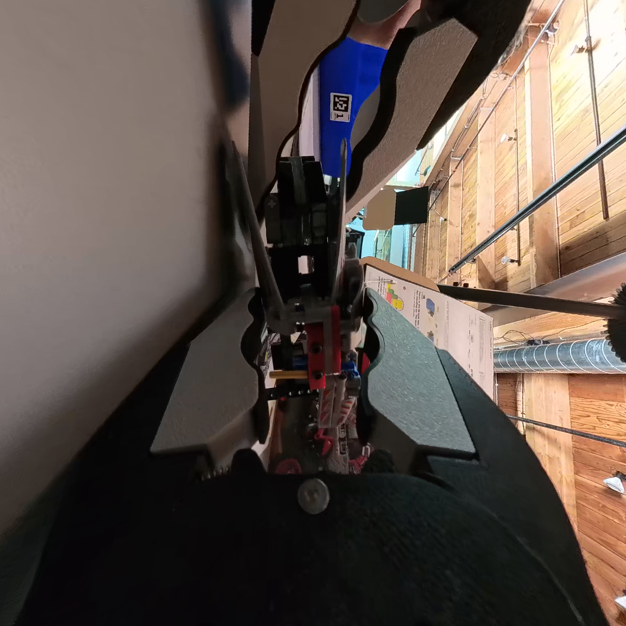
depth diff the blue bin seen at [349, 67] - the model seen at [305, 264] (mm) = 185
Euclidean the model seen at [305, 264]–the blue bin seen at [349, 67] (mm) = 345
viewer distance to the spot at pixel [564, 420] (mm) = 2829
